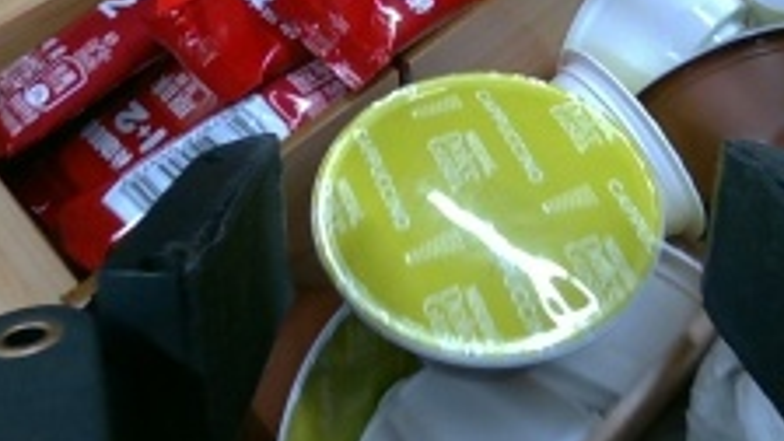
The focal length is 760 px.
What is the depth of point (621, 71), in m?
0.177
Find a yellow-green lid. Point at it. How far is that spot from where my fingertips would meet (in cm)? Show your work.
Where the fingertips would meet: pixel (495, 226), depth: about 11.2 cm
Yellow-green lid: pixel (484, 194), depth: about 11.4 cm
Ahead = object depth - fingertip depth = 11.4 - 11.2 = 0.2 cm
Right of the fingertips: about -0.1 cm
Down from the fingertips: about -0.5 cm
Straight-line distance = sqrt(ahead^2 + right^2 + down^2) = sqrt(0.2^2 + (-0.1)^2 + (-0.5)^2) = 0.5 cm
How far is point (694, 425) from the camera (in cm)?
10.6
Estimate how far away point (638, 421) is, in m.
0.113
